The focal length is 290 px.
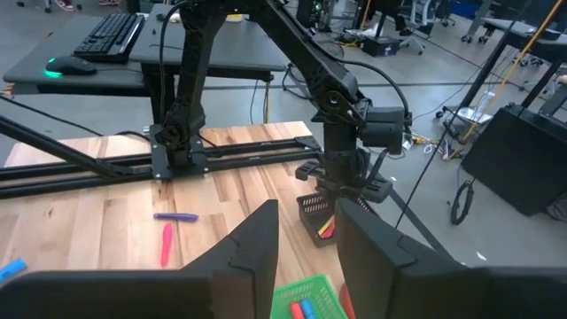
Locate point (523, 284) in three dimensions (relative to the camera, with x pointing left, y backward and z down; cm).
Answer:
(-3.0, -3.5, 1.5)

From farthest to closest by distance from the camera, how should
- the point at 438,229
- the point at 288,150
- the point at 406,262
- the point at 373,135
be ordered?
the point at 438,229 → the point at 288,150 → the point at 373,135 → the point at 406,262

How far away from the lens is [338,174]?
1.684ft

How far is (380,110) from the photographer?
470mm

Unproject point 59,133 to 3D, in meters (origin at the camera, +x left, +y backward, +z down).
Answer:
(1.552, -1.991, -0.199)

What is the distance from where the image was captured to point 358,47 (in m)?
4.762

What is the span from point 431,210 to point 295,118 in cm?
137.0

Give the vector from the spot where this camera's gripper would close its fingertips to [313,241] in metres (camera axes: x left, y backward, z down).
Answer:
(-0.057, -0.491, 0.149)

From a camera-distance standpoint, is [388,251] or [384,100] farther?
[384,100]

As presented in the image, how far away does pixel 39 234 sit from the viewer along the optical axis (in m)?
0.517

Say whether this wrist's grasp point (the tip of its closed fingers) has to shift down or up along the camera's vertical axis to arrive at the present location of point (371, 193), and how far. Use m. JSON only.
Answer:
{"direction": "down", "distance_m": 0.036}

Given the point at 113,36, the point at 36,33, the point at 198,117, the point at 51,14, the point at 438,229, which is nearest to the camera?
the point at 198,117

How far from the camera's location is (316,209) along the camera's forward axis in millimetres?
655

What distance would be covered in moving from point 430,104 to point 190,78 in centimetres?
347.2

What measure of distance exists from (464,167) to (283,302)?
248.3cm

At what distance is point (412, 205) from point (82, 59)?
6.515 feet

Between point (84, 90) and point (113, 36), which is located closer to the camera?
point (84, 90)

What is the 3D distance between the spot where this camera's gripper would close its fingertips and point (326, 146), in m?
0.407

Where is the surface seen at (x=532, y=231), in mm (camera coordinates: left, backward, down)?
(-1728, -1950, 481)

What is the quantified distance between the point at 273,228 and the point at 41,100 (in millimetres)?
2940

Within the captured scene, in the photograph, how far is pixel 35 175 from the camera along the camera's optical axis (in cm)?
60.4

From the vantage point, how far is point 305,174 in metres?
0.571

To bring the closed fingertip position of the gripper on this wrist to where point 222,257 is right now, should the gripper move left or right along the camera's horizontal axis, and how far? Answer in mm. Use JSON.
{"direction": "left", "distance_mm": 23}

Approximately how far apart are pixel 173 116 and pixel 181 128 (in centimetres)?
2.9

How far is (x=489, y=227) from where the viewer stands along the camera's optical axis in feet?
6.317

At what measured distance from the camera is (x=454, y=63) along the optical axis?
4.835m
